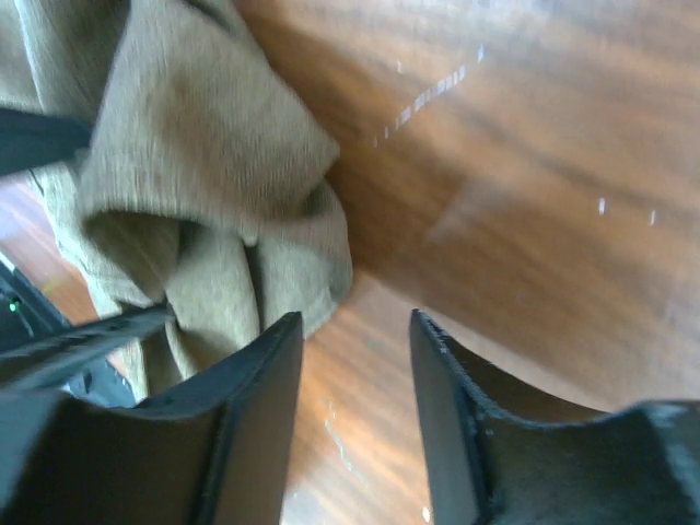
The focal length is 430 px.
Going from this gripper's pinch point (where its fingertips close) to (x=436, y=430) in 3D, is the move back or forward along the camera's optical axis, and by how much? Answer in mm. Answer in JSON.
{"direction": "back", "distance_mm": 47}

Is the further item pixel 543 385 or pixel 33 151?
pixel 543 385

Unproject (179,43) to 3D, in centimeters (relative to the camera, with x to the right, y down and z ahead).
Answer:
(-5.6, -7.1, 13.3)

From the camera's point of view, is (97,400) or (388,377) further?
(97,400)

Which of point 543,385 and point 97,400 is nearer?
point 543,385

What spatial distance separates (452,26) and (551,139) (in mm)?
41

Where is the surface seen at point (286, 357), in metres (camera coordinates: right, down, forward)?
(-0.020, 0.024, 0.119)

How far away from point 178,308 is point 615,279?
0.593ft

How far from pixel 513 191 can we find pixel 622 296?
0.043 meters

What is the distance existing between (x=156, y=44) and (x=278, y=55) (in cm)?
4.0

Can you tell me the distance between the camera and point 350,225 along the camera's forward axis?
16.6 cm

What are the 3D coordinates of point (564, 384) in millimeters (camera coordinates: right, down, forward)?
(68, 38, 142)

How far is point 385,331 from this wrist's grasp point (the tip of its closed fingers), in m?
0.033

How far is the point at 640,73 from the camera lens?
0.099 m

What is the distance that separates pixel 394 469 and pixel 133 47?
8.15 inches

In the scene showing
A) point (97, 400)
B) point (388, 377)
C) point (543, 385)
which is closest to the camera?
point (543, 385)

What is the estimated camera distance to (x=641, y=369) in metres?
0.126

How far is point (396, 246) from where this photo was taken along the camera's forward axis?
0.158 metres

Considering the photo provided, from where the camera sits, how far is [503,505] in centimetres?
6.4

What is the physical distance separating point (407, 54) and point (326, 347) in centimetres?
13.0

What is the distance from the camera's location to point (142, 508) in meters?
0.050

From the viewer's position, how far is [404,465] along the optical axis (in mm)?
207

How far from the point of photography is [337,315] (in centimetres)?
19.1

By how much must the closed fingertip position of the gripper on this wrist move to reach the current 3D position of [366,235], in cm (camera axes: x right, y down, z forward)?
(0.5, -3.1, 1.4)

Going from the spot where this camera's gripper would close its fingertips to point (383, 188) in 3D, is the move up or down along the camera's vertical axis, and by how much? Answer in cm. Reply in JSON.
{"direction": "up", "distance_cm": 4.6}

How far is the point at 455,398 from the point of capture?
0.083 metres

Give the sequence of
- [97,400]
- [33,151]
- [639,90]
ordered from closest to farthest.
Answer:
[639,90] → [33,151] → [97,400]
